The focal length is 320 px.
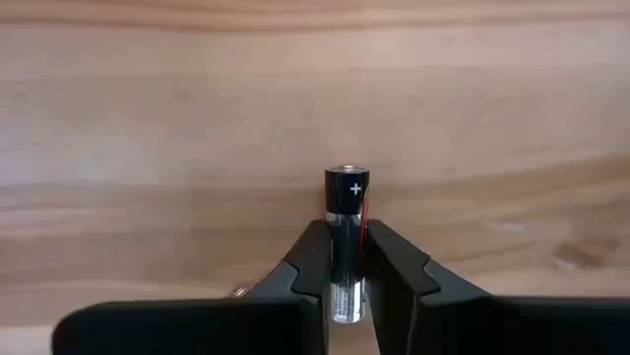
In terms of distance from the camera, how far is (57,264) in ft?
0.359

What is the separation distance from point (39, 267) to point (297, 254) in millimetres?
98

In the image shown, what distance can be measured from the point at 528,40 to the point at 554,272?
0.084 metres

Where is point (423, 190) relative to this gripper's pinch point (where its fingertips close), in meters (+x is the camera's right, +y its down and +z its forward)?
(0.025, -0.014, 0.003)

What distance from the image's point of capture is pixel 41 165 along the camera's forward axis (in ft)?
0.344

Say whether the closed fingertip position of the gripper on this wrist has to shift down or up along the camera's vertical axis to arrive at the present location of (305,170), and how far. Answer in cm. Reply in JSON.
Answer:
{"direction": "up", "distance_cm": 2.1}

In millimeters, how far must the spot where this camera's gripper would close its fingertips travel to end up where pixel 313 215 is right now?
14

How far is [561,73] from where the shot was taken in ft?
0.355

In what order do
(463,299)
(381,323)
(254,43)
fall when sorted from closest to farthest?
(463,299) < (381,323) < (254,43)

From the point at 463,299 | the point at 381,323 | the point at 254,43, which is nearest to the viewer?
the point at 463,299

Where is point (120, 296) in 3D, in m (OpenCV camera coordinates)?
(-0.071, 0.042, 0.112)

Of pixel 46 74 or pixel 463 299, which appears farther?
pixel 46 74

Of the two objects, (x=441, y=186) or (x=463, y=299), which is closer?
(x=463, y=299)

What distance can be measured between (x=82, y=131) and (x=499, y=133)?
5.53 inches

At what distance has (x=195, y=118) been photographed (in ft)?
0.346

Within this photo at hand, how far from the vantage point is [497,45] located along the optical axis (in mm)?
106

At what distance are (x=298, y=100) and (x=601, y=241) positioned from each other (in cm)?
12.2

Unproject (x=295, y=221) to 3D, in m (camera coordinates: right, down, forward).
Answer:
(-0.009, 0.015, 0.111)

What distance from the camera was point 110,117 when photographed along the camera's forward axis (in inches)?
4.09

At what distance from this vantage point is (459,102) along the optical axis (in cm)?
10.8

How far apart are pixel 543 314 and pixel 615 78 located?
11.8cm

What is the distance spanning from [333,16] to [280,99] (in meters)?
0.032

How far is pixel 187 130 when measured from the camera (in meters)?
0.106

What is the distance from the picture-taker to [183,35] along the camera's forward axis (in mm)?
102

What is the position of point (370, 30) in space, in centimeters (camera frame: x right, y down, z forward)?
(1.6, -4.8, 10.4)

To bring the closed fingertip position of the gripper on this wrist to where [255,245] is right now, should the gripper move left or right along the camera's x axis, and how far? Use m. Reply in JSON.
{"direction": "left", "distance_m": 0.034}
